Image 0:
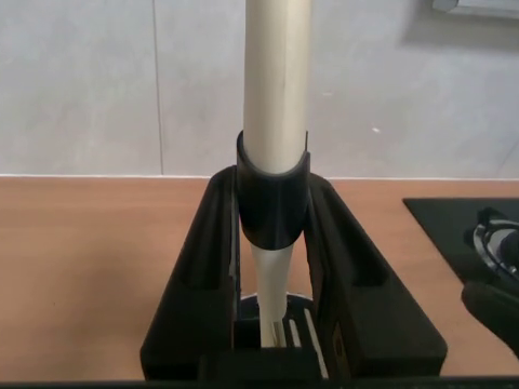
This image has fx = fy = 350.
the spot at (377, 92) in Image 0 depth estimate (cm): 74.2
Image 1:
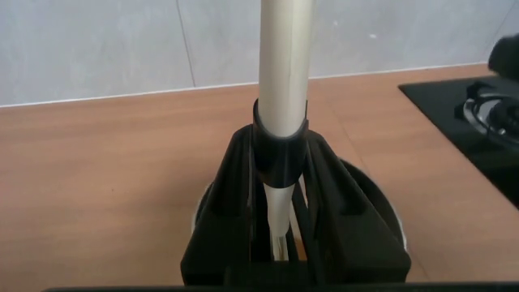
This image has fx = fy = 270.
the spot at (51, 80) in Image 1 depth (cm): 63.7
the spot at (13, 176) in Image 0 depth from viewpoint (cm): 63.9
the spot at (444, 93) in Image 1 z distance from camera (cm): 68.7
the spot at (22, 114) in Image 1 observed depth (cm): 57.4
